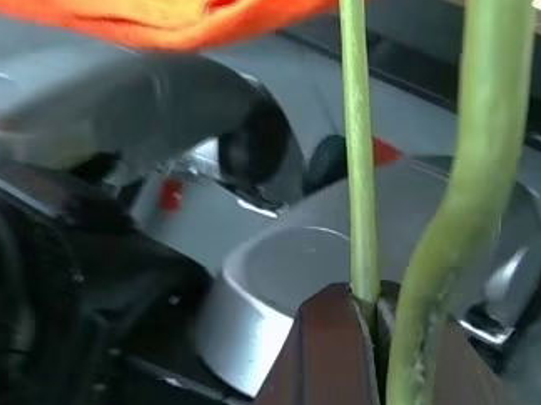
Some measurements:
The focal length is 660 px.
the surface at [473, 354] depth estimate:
7.3 centimeters
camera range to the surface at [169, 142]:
50.9 centimeters
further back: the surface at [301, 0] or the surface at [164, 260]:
the surface at [164, 260]
